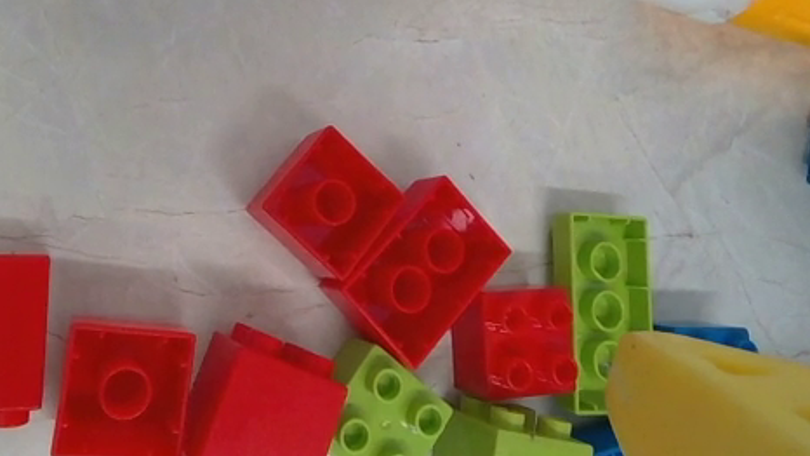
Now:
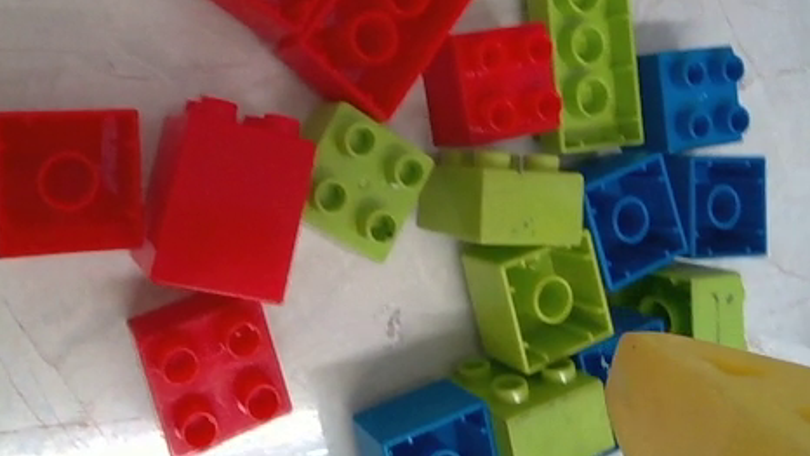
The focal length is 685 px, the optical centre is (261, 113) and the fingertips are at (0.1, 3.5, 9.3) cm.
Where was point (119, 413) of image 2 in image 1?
out of view
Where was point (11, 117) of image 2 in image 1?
[87, 328]
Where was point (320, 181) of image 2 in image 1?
[347, 420]
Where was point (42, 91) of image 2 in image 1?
[114, 296]
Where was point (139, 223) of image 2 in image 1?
[179, 438]
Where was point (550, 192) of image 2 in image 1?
out of view
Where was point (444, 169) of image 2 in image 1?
[461, 418]
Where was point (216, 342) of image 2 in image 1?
out of view
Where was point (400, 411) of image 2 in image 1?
out of view
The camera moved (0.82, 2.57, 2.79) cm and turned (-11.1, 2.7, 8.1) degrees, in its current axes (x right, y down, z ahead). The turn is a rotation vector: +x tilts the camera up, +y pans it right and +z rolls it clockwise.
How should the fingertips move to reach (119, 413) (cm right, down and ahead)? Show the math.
In image 1: out of view, so can't triangulate
Depth by eye: about 17.5 cm
Right of the camera = (x - centre x) * depth / focal length = (119 - 261) * 17.5 / 685 = -3.6 cm
Down from the camera = (y - centre y) * depth / focal length = (413 - 113) * 17.5 / 685 = 7.7 cm
From the fingertips = (right, down, depth) - fingertips = (-3.6, 7.7, 17.5) - (0.1, 3.5, 9.3) = (-3.7, 4.2, 8.2) cm
Would closing now pinch that exact spot? no
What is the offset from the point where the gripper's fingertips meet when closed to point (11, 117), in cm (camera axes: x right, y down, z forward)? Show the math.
In image 1: (87, 328)
Lens distortion: small
Corrected for the turn = (87, 328) rotated by (11.1, -2.7, -8.1) degrees = (83, 215)
Parallax in y = 215 - 117 = 98 px
Pixels from centre = 215 - 113 = 102 px
Depth = (focal length * move down - pixels from centre * move ahead) / parallax = (685 * 2.57 - 102 * 2.79) / 98 = (1760.45 - 284.58) / 98 = 1475.87 / 98 = 15.1 cm
Right of the camera = (x - centre x) * depth / focal length = (11 - 261) * 15.1 / 685 = -5.5 cm
Down from the camera = (y - centre y) * depth / focal length = (117 - 113) * 15.1 / 685 = 0.1 cm
From the fingertips = (right, down, depth) - fingertips = (-5.5, 0.1, 15.1) - (0.1, 3.5, 9.3) = (-5.6, -3.4, 5.8) cm
Would closing now pinch that exact spot? no
